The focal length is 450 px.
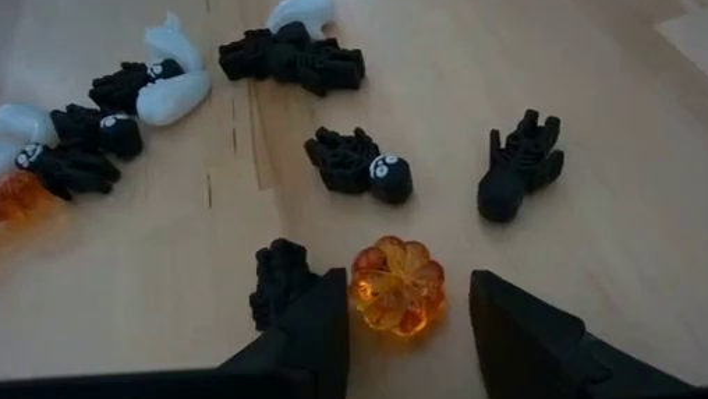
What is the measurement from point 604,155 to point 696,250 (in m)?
0.034

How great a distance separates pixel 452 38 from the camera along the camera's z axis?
0.161 meters

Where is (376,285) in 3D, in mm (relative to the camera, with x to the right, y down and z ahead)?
(5, 19, 100)

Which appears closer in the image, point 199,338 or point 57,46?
point 199,338

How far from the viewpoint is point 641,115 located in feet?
0.408

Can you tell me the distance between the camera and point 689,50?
13.4 cm

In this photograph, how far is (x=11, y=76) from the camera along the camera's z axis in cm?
21.4

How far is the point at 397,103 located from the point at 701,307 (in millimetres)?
101

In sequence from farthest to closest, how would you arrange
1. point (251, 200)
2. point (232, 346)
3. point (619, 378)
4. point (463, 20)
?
1. point (463, 20)
2. point (251, 200)
3. point (232, 346)
4. point (619, 378)

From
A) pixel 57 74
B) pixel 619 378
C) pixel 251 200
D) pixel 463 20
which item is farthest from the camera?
pixel 57 74

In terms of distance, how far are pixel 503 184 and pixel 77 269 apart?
0.417 feet

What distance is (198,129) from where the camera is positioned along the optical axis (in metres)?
0.165

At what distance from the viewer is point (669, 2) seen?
14.7 cm

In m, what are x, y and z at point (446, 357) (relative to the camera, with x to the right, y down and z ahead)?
(0.021, 0.036, 0.101)

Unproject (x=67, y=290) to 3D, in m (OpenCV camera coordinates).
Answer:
(-0.084, 0.027, 0.138)

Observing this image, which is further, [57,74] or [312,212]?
[57,74]

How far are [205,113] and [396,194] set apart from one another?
0.279 ft

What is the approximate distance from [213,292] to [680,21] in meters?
0.169

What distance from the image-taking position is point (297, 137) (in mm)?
152

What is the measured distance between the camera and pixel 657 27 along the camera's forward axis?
14.2 centimetres

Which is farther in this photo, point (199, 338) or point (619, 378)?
point (199, 338)

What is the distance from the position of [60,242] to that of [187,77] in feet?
0.227

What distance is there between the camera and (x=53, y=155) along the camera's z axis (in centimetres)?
15.8
